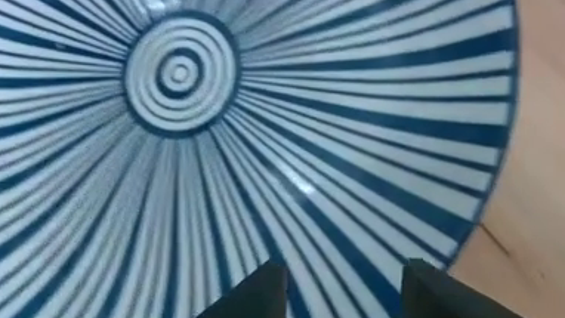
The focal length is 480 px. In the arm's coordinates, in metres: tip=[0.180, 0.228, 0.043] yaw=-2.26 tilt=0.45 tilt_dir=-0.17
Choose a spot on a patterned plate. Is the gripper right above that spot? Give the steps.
Patterned plate: pixel (187, 105)
Where the gripper would land: (375, 264)
Offset right in the picture ≈ -0.066 m
Offset up in the picture ≈ 0.052 m
Picture right, in the arm's axes = (cos(yaw), sin(yaw)) = (cos(-2.26), sin(-2.26)) = (-0.636, -0.772)
Picture up, in the arm's axes = (-sin(yaw), cos(yaw)) = (0.772, -0.636)
Move = offset right × picture right + offset up × picture up = -0.066 × (-0.636, -0.772) + 0.052 × (0.772, -0.636) = (0.082, 0.018) m
Goal = tip + move = (0.180, 0.228) + (0.082, 0.018) = (0.262, 0.246) m
Distance to move = √(0.082² + 0.018²) = 0.084 m
Lined up (within 0.02 m)? 0.084 ≥ 0.02, so no
